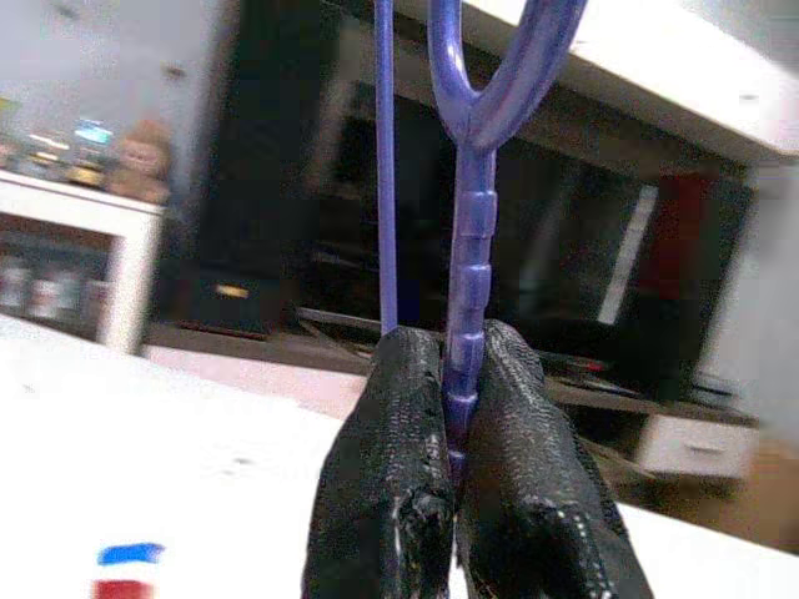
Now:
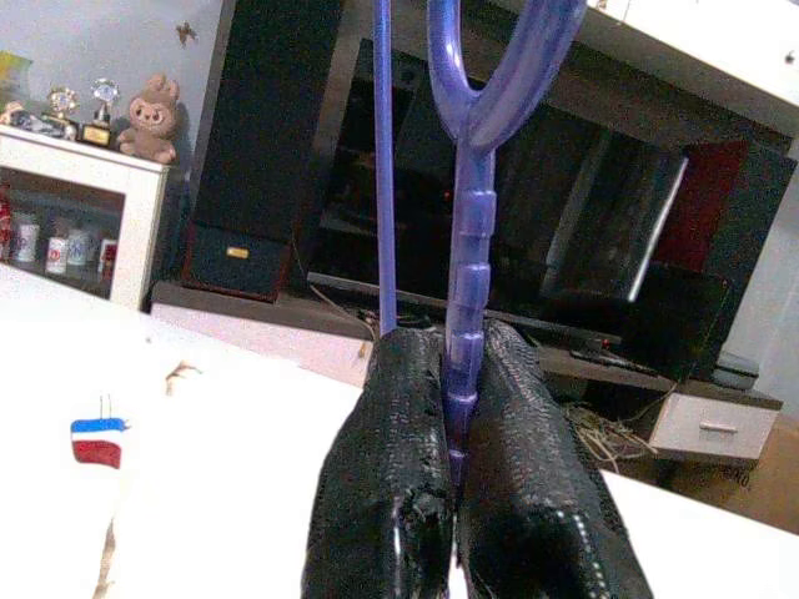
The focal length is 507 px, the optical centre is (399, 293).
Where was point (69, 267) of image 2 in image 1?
[59, 311]
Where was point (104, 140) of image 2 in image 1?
[94, 181]
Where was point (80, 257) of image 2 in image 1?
[70, 300]
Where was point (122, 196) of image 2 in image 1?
[112, 237]
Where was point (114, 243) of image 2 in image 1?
[103, 285]
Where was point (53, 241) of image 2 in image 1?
[42, 284]
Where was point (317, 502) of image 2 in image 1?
on the gripper
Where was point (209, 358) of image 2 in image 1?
[235, 405]
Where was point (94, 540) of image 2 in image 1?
out of view
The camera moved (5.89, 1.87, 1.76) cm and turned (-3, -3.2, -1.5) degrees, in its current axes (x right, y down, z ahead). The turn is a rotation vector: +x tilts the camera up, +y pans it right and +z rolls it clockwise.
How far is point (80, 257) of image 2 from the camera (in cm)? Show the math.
In image 1: (70, 300)
Lens distortion: small
Corrected for the turn = (70, 300) rotated by (3, 3.2, 1.5) degrees = (109, 266)
Parallax in x = 109 - 80 = 29 px
Pixels from centre = 109 - 399 = -290 px
Depth = (focal length * move right - pixels from centre * move ahead) / parallax = (507 * 5.89 - (-290) * 1.76) / 29 = (2986.23 - (-510.4)) / 29 = 3496.63 / 29 = 120.6 cm
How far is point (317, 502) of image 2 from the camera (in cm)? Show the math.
In image 1: it moves with the camera, so can't triangulate
Estimated depth: about 6.4 cm
